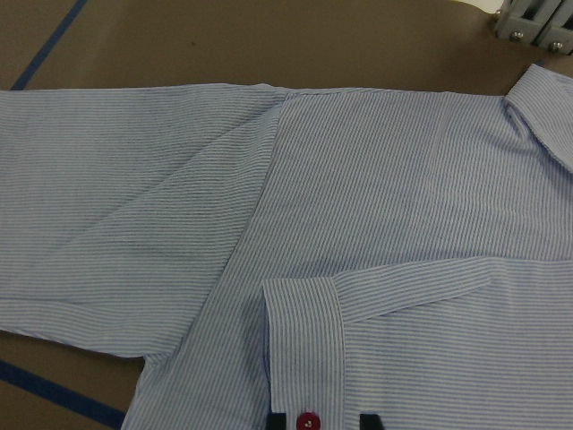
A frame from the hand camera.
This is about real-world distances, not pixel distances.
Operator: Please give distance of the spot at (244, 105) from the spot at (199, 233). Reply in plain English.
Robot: 11.3 cm or so.
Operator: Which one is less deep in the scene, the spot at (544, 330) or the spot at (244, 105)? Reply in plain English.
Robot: The spot at (544, 330).
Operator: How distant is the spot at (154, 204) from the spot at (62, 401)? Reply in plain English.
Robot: They're about 13.7 cm apart.
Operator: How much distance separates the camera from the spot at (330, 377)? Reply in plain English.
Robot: I'd say 22.9 cm.
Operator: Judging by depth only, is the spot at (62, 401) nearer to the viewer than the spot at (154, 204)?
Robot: Yes
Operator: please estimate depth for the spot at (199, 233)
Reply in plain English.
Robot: I'd estimate 29.1 cm.
